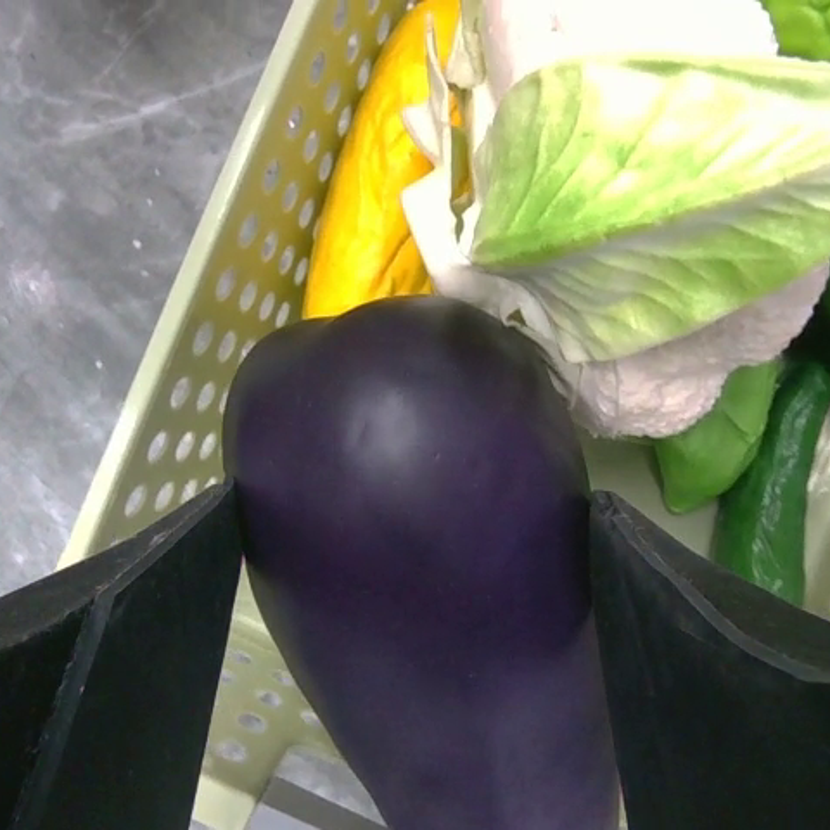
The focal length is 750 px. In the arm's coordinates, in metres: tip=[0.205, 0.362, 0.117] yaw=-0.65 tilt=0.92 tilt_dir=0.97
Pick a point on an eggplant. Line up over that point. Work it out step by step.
Eggplant: pixel (402, 457)
Where the gripper would land: (415, 505)
Error right in the picture ≈ 0.001 m
Error up in the picture ≈ 0.010 m
Picture right, in the arm's axes = (cos(yaw), sin(yaw)) = (cos(-0.65), sin(-0.65)) = (0.796, -0.605)
Picture up, in the arm's axes = (-sin(yaw), cos(yaw)) = (0.605, 0.796)
Move = error right × picture right + error up × picture up = 0.001 × (0.796, -0.605) + 0.010 × (0.605, 0.796) = (0.007, 0.007) m
Goal = tip + move = (0.205, 0.362) + (0.007, 0.007) = (0.212, 0.369) m
Distance to move = √(0.007² + 0.007²) = 0.010 m
Lined up already (within 0.02 m)? 0.010 < 0.02, so yes
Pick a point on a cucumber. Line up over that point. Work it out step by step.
Cucumber: pixel (758, 540)
Where the gripper would land: (415, 505)
Error right in the picture ≈ 0.091 m
Error up in the picture ≈ -0.016 m
Picture right, in the arm's axes = (cos(yaw), sin(yaw)) = (cos(-0.65), sin(-0.65)) = (0.796, -0.605)
Picture up, in the arm's axes = (-sin(yaw), cos(yaw)) = (0.605, 0.796)
Move = error right × picture right + error up × picture up = 0.091 × (0.796, -0.605) + (-0.016) × (0.605, 0.796) = (0.063, -0.068) m
Goal = tip + move = (0.205, 0.362) + (0.063, -0.068) = (0.268, 0.294) m
Distance to move = √(0.063² + (-0.068)²) = 0.093 m
Lined up already (within 0.02 m)? 0.093 ≥ 0.02, so no
